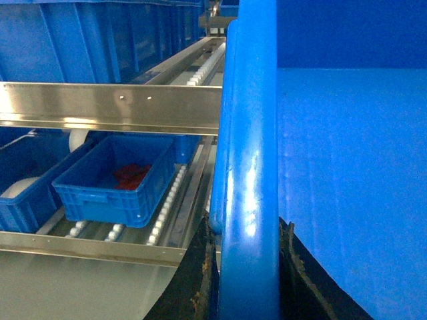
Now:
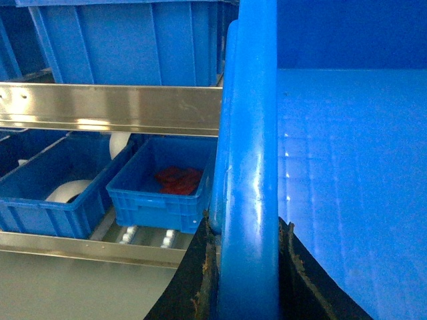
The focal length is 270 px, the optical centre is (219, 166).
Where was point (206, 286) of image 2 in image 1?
on the gripper
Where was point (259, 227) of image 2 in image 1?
moved
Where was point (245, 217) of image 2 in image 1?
moved
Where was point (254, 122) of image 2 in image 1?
moved
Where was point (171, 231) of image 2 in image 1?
[117, 225]
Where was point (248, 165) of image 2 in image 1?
moved
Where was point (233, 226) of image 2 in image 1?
moved
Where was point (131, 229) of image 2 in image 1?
[80, 223]
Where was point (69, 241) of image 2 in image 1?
[15, 235]
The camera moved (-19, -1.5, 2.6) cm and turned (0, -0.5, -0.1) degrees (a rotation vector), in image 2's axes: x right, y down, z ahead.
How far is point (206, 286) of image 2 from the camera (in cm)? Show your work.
In image 1: it moves with the camera, so can't triangulate
Depth ≈ 6.6 cm
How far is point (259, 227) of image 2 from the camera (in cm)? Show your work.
In image 1: it moved, so can't triangulate
Depth ≈ 7.5 cm
